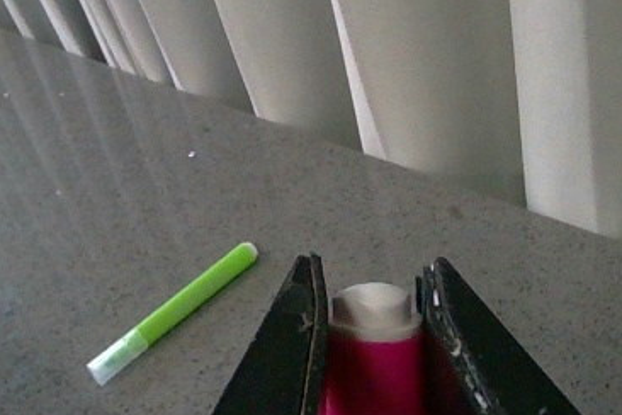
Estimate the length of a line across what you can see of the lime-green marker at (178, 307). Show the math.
Physical size ≈ 13.0 cm
Opposite edges: (93, 375), (256, 246)
Apparent size = sqrt((256 - 93)^2 + (375 - 246)^2) = 208 px
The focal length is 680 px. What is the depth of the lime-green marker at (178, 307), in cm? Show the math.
Distance from the camera = focal length * physical size / apparent size = 680 * 13.0 / 208 = 42.5 cm
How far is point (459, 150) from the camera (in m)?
0.509
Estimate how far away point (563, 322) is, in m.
0.371
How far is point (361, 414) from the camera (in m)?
0.091
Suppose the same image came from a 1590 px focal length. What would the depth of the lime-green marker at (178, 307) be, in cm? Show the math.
Distance from the camera = focal length * physical size / apparent size = 1590 * 13.0 / 208 = 99.4 cm
